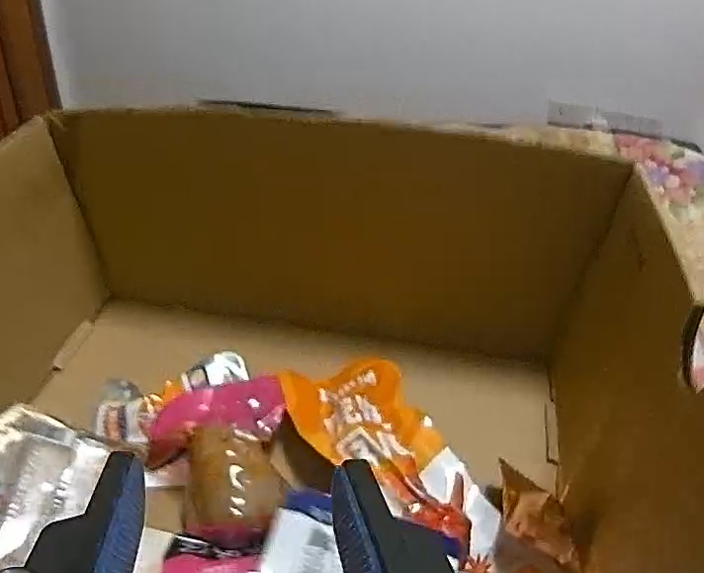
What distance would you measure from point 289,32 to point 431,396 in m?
1.842

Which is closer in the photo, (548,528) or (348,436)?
(548,528)

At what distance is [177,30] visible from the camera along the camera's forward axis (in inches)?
75.74

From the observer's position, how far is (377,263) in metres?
0.311

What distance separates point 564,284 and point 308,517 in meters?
0.171

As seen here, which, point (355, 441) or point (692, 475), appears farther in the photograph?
point (355, 441)

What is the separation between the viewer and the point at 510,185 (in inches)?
10.73

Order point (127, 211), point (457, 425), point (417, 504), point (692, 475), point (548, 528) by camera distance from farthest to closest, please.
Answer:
point (127, 211) → point (457, 425) → point (417, 504) → point (548, 528) → point (692, 475)

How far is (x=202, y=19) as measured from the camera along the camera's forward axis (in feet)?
6.216

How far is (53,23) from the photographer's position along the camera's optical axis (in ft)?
6.319

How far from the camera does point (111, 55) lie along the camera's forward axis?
2.000 m

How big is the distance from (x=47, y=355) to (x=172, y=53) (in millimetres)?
1944

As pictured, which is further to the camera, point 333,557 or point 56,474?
point 56,474

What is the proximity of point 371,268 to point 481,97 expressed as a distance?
180.9 centimetres

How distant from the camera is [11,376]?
0.269 metres

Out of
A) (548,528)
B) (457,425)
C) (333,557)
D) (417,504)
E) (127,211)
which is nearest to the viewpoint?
(333,557)

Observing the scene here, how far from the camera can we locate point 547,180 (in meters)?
0.268

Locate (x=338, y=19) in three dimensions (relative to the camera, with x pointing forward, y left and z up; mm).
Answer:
(1851, 16, 866)

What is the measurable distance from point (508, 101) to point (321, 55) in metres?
0.642

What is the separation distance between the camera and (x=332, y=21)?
1.857m

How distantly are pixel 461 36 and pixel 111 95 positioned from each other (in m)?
1.292

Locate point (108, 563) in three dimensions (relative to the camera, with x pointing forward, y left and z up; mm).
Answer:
(78, 35, -41)

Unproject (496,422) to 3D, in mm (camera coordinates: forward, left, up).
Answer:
(293, -74, -66)
